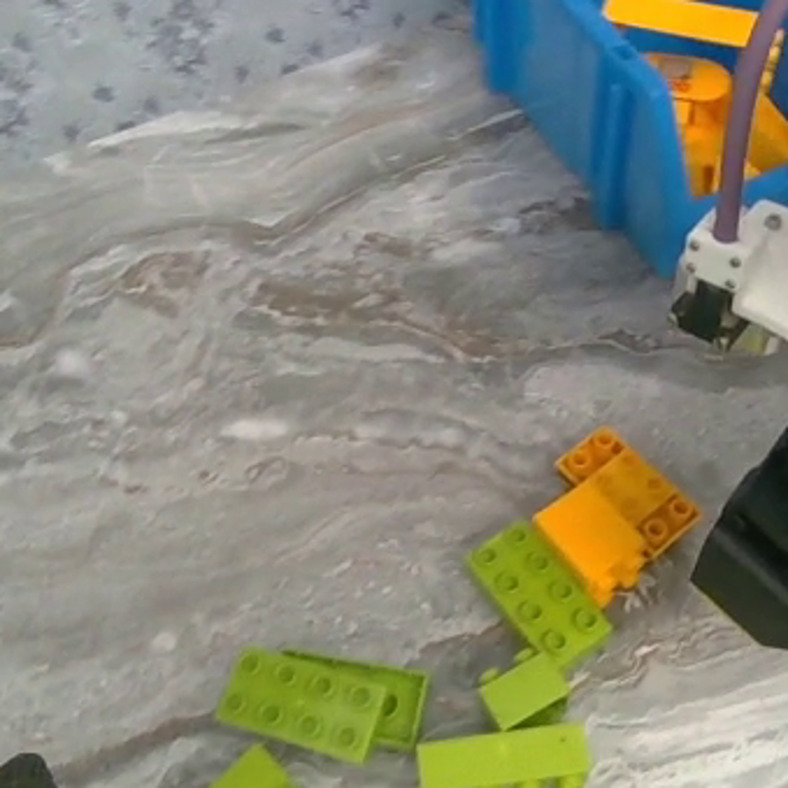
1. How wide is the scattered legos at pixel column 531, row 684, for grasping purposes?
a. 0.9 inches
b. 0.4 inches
a.
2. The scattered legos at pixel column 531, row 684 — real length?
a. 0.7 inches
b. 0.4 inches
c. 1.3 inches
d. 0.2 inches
c.
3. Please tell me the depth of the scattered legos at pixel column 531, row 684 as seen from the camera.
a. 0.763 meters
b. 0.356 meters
b.
